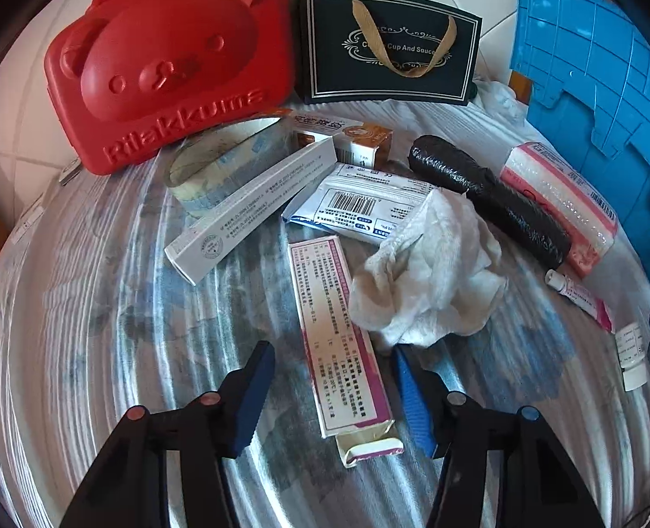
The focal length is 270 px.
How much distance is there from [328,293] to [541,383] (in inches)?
5.30

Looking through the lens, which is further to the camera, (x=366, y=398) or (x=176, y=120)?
(x=176, y=120)

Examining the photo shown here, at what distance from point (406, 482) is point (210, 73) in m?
0.354

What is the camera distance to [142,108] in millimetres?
191

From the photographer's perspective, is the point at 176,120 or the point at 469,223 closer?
the point at 469,223

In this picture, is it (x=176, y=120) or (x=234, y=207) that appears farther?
(x=176, y=120)

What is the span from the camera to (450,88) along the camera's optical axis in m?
0.320

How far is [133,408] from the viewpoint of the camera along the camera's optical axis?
0.060m

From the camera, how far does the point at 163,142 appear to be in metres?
0.244

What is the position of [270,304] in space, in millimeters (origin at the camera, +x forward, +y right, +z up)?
(139, -29, -22)

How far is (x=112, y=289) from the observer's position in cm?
14.8

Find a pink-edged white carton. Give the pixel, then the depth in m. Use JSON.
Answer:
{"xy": [338, 329], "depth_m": 0.112}

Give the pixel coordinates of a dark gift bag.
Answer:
(387,50)

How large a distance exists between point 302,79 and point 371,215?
26.5cm

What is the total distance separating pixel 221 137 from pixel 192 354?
173 millimetres

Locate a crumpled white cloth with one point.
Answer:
[430,277]

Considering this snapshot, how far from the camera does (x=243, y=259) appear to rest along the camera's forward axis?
0.158 meters

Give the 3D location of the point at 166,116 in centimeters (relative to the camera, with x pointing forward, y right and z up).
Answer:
(21.9, -17.4, 16.5)

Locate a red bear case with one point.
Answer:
(160, 71)

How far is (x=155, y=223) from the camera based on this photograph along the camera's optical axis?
0.609 feet

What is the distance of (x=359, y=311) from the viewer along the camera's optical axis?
0.358ft
